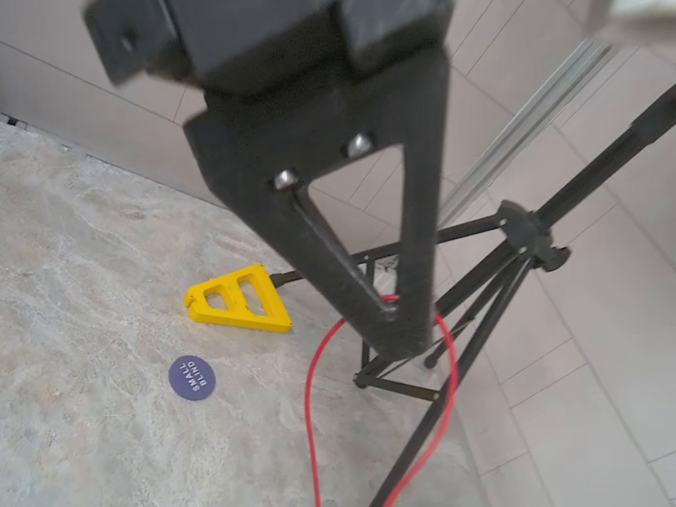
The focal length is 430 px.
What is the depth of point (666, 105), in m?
0.315
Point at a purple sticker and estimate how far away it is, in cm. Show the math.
Position in the image: (193, 382)
Edge pixels: (175, 361), (209, 395)
Span in pixels = √((209 - 175)² + (395 - 361)²) = 48 px
Physical span ≈ 5.0 cm
Distance = focal length · physical span / span in pixels = 430 · 5.0 / 48 = 44.8 cm
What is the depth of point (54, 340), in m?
0.406
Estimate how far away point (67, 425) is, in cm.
37.0
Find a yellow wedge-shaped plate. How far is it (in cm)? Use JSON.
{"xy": [236, 315], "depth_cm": 52.8}
